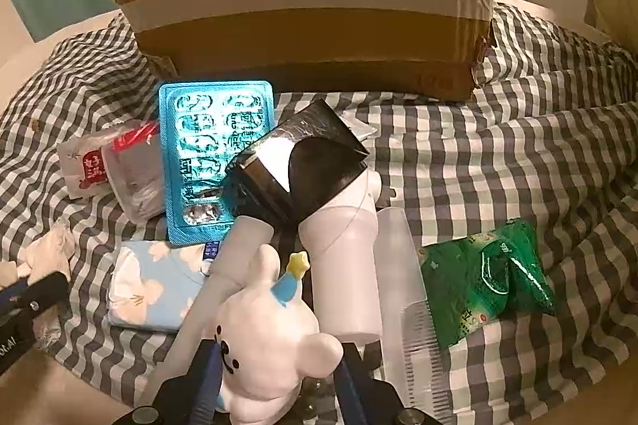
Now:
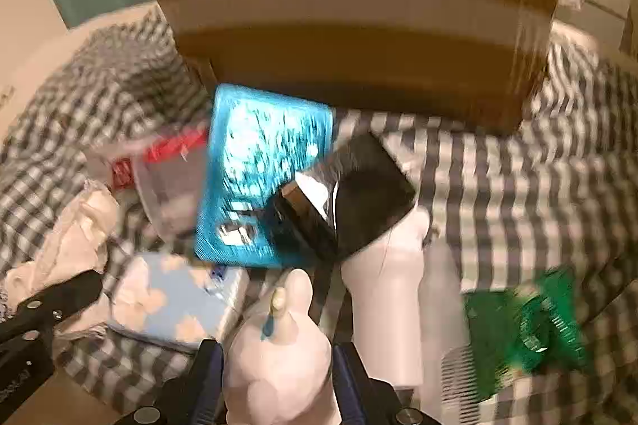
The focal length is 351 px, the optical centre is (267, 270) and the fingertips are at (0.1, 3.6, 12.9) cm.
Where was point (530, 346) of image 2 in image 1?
[494, 290]
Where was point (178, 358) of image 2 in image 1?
[157, 336]
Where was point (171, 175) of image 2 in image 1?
[138, 164]
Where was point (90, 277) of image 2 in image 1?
[60, 276]
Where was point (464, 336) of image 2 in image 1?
[427, 288]
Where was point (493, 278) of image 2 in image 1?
[453, 232]
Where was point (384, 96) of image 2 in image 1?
[336, 74]
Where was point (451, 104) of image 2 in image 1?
[402, 76]
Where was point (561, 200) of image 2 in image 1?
[518, 156]
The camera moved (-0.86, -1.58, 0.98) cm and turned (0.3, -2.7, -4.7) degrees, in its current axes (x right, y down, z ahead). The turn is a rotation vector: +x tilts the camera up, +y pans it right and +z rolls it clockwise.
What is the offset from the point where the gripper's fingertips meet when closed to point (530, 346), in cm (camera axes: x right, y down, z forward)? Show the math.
Match in image 1: (494, 290)
Lens distortion: too large to triangulate
Depth ≈ 12.0 cm
Right of the camera ≈ 11.7 cm
Down from the camera ≈ 3.4 cm
Offset = (right, down, depth) - fingertips = (11.7, 3.4, 12.0) - (0.1, 3.6, 12.9) = (11.6, -0.2, -0.9) cm
Between the fingers? no
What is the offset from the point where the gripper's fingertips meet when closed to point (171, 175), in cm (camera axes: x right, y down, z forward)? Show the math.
Match in image 1: (138, 164)
Lens distortion: too large to triangulate
Depth ≈ 19.0 cm
Right of the camera ≈ -5.5 cm
Down from the camera ≈ -5.4 cm
Offset = (right, down, depth) - fingertips = (-5.5, -5.4, 19.0) - (0.1, 3.6, 12.9) = (-5.6, -9.0, 6.1) cm
Between the fingers? no
